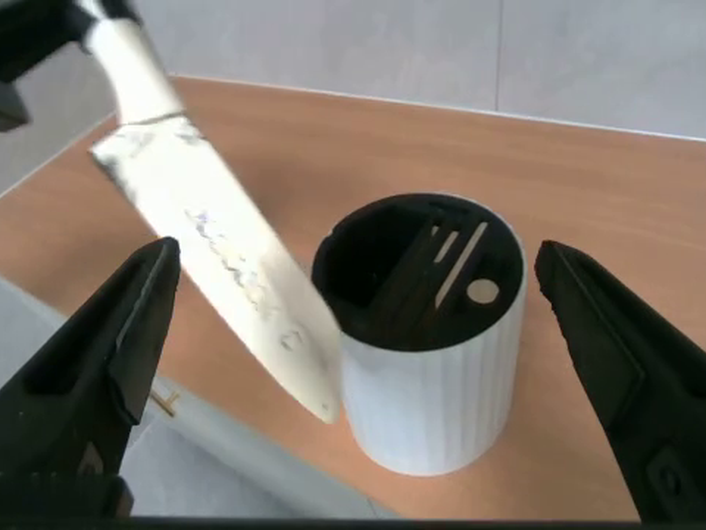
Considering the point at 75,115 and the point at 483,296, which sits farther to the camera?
the point at 75,115

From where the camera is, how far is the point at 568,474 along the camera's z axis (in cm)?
41.7

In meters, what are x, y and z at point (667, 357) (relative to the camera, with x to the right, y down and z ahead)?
(0.060, 0.018, 0.094)

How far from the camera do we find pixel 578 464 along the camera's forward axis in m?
0.421

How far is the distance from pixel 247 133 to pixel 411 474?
704 mm

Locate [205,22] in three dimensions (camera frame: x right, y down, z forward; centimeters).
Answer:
(-30.4, -49.6, 96.3)

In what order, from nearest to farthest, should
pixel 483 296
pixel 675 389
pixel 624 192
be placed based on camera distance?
1. pixel 675 389
2. pixel 483 296
3. pixel 624 192

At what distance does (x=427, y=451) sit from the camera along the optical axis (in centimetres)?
38.3

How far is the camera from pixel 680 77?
0.616 meters

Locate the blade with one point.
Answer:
(243, 273)

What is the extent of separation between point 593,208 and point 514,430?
1.086 feet

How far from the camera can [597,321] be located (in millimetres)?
108

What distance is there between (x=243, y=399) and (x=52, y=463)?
0.474 meters

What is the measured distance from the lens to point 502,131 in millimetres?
763

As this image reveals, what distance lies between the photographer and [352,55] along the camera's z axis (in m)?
0.837

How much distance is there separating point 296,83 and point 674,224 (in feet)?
2.268

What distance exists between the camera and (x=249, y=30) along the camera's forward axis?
3.006 ft

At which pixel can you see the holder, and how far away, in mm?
(424, 361), 291 mm

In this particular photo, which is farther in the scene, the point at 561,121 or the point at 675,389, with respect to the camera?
the point at 561,121
